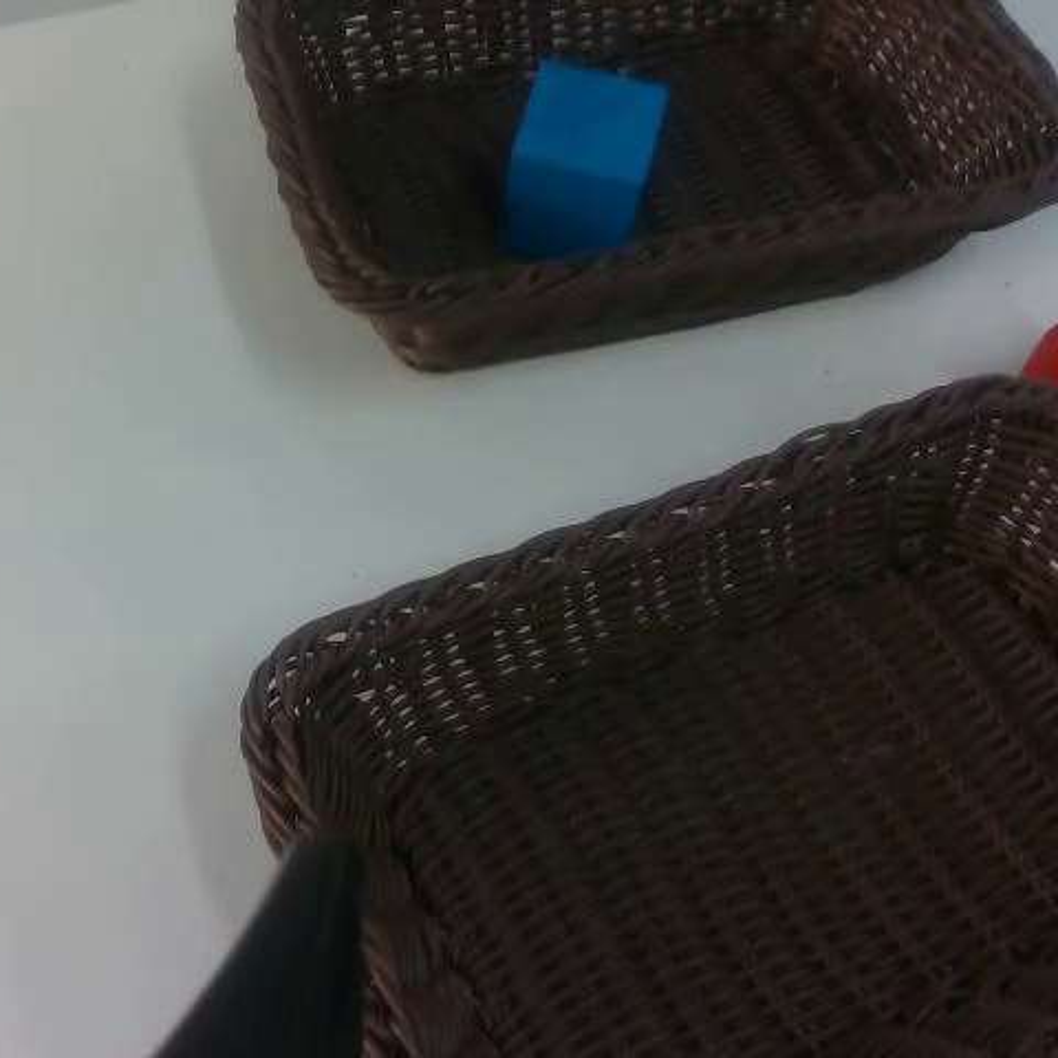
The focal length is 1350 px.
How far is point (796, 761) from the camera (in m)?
0.43
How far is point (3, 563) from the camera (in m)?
0.48
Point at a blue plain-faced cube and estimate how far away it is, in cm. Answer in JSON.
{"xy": [589, 131], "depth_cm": 49.6}
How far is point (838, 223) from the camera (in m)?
0.47
